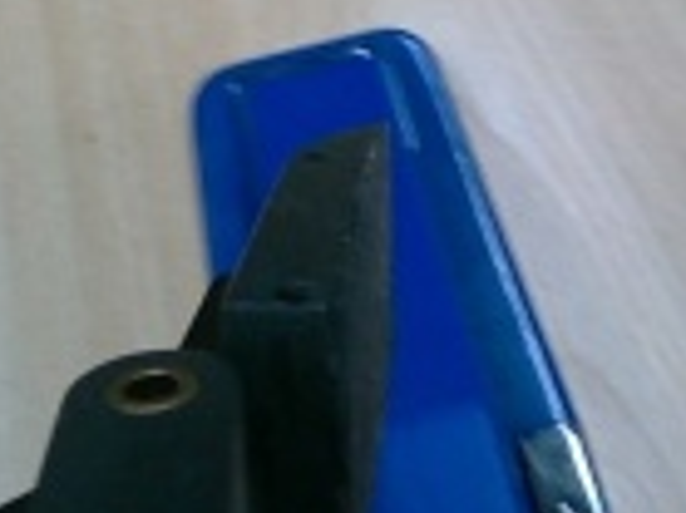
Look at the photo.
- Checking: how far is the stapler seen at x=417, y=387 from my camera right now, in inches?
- The depth is 6.9 inches.
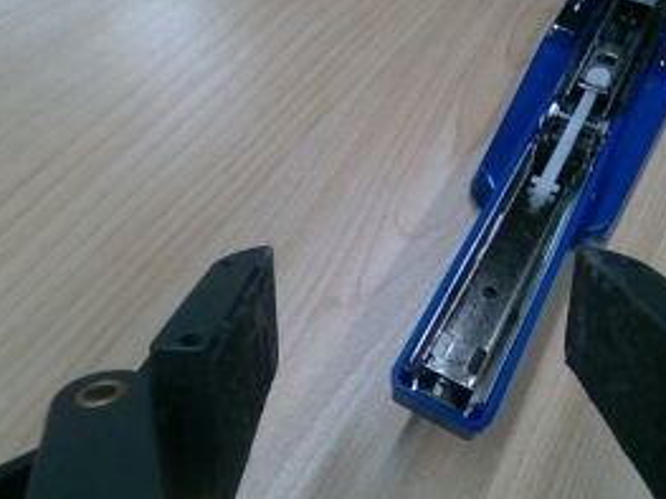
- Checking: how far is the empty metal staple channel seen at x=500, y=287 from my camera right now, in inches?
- The depth is 5.3 inches.
